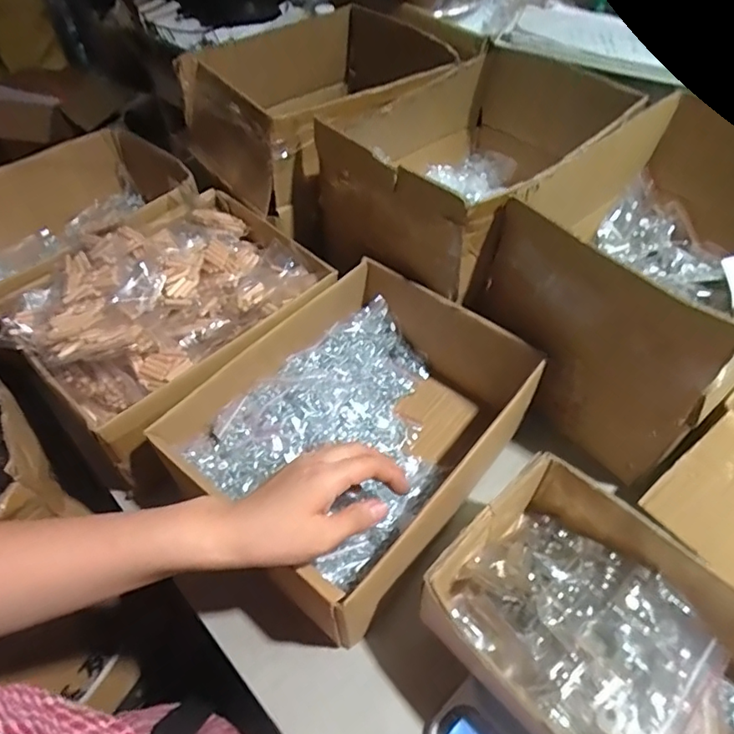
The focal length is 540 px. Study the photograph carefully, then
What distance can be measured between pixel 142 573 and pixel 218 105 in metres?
0.565

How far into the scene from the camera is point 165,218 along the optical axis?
682 millimetres

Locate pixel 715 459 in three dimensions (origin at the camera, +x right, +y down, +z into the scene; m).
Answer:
(0.310, 0.082, 0.483)

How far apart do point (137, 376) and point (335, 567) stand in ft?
0.921

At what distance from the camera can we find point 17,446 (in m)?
0.561

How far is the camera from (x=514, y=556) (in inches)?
17.97

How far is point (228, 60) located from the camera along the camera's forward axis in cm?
73.4

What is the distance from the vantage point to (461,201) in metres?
0.505

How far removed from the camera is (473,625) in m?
0.438

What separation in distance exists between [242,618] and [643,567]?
0.356 metres

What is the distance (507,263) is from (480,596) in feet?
1.062

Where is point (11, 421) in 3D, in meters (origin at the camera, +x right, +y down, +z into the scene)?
(-0.383, 0.059, 0.584)

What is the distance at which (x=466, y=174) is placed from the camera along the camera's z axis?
0.804 meters

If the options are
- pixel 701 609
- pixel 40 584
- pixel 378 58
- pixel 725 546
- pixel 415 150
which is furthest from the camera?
pixel 378 58

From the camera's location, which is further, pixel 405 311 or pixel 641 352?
pixel 405 311

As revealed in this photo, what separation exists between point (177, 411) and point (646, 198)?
64.2 centimetres

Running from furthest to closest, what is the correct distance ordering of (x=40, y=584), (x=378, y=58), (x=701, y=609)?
(x=378, y=58) → (x=701, y=609) → (x=40, y=584)

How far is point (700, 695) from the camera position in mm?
379

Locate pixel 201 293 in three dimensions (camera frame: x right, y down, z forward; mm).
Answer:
(-183, -81, 602)

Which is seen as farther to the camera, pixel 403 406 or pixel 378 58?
pixel 378 58

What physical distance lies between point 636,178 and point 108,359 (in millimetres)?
660

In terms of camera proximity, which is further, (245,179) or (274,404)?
(245,179)

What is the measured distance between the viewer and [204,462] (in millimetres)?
529
